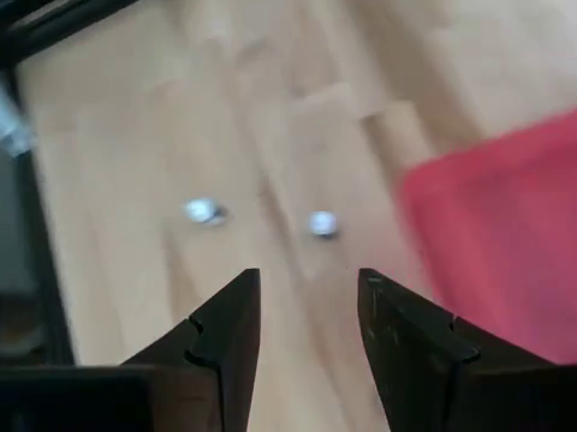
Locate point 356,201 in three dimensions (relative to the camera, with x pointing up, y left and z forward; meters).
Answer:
(0.012, -0.056, 0.325)

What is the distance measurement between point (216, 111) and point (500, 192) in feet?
0.83

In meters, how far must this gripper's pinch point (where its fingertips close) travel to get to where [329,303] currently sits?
0.22

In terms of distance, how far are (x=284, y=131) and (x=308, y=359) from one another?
0.643 ft

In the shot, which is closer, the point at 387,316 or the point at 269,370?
the point at 387,316

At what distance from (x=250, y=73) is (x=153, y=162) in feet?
0.41

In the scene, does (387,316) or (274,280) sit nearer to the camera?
(387,316)

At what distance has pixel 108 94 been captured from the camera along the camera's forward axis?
39.5 cm

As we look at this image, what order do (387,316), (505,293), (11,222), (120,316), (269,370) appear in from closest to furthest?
(387,316), (505,293), (269,370), (120,316), (11,222)

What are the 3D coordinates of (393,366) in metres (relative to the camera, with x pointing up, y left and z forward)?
(-0.031, -0.022, 0.081)

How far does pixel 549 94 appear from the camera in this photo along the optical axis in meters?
0.31

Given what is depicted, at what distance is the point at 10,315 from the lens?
376 mm

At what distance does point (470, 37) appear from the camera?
1.076ft

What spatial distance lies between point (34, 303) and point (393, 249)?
343 millimetres

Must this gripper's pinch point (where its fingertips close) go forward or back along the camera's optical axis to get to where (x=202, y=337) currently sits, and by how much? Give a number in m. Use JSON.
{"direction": "back", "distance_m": 0.043}

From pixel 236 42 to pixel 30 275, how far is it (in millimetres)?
306

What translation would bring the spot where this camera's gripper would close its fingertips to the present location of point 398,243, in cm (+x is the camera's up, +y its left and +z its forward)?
(-0.3, -8.0, 20.4)

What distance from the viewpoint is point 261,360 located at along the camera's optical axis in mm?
325

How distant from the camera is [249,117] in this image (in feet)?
1.17

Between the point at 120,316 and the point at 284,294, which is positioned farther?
the point at 120,316

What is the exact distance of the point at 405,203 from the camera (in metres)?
0.32

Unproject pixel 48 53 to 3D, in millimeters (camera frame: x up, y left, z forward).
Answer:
(180, 266, 421)

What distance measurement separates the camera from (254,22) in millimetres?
373

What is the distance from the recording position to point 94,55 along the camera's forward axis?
16.02 inches

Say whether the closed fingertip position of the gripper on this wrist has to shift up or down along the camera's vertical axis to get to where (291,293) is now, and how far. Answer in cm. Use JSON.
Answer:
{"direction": "down", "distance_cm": 4.6}

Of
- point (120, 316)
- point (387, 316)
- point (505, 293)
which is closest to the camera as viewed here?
point (387, 316)

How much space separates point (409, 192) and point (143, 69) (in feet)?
0.94
